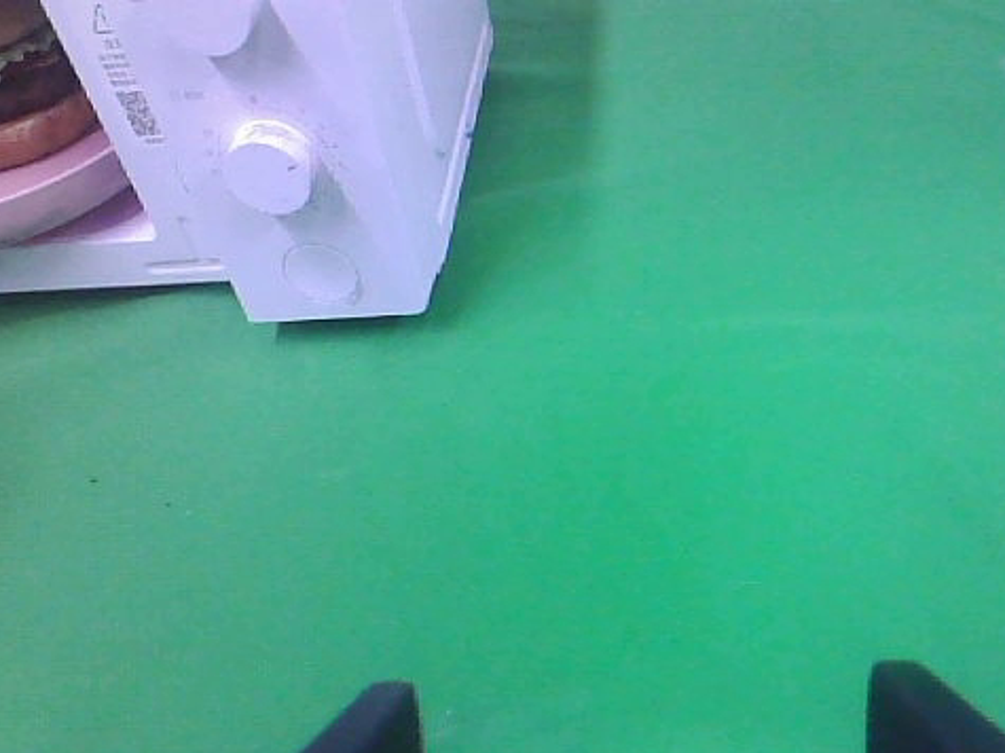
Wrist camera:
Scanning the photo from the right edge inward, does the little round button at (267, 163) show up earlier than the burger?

yes

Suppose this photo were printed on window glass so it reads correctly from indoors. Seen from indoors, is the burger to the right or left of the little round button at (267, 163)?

left

